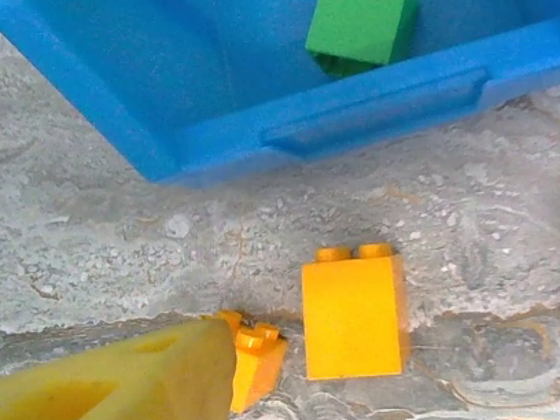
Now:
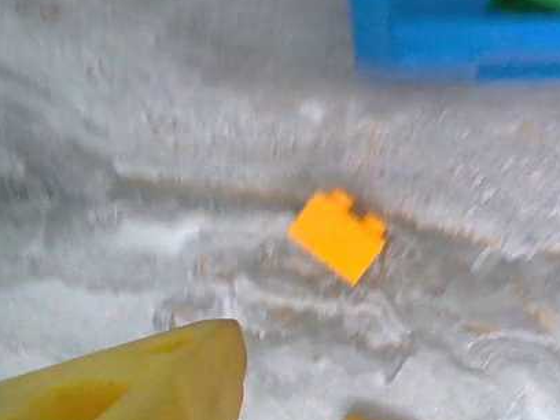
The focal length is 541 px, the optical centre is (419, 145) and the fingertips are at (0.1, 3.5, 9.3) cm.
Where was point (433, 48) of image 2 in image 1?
[222, 143]
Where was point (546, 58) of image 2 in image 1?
[357, 118]
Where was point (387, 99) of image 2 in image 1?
[247, 194]
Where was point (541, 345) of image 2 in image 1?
out of view
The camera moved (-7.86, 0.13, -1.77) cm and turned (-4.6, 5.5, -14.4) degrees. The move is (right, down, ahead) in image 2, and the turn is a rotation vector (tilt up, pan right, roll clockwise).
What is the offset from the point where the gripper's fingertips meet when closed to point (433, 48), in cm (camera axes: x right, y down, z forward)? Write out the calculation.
Match in image 1: (222, 143)
Lens distortion: small
With the camera's turn undone = (222, 143) rotated by (4.6, -5.5, 14.4) degrees = (172, 41)
Shift in x = 172 - 433 = -261 px
Pixels from centre = 172 - 419 = -247 px
Depth = (focal length * move right - pixels from centre * move ahead) / shift = (541 * (-7.86) - (-247) * (-1.77)) / (-261) = (-4252.26 - 437.19) / (-261) = -4689.45 / (-261) = 18.0 cm
Right of the camera = (x - centre x) * depth / focal length = (433 - 419) * 18.0 / 541 = 0.5 cm
Down from the camera = (y - centre y) * depth / focal length = (48 - 145) * 18.0 / 541 = -3.2 cm
From the fingertips = (right, down, depth) - fingertips = (0.5, -3.2, 18.0) - (0.1, 3.5, 9.3) = (0.4, -6.7, 8.7) cm
Between the fingers? no
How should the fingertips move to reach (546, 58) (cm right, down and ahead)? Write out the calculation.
Match in image 1: (357, 118)
Lens distortion: small
With the camera's turn undone = (357, 118) rotated by (4.6, -5.5, 14.4) degrees = (318, 52)
Shift in x = 318 - 546 = -228 px
Pixels from centre = 318 - 419 = -101 px
Depth = (focal length * move right - pixels from centre * move ahead) / shift = (541 * (-7.86) - (-101) * (-1.77)) / (-228) = (-4252.26 - 178.77) / (-228) = -4431.03 / (-228) = 19.4 cm
Right of the camera = (x - centre x) * depth / focal length = (546 - 419) * 19.4 / 541 = 4.6 cm
Down from the camera = (y - centre y) * depth / focal length = (58 - 145) * 19.4 / 541 = -3.1 cm
From the fingertips = (right, down, depth) - fingertips = (4.6, -3.1, 19.4) - (0.1, 3.5, 9.3) = (4.5, -6.6, 10.1) cm
Between the fingers? no
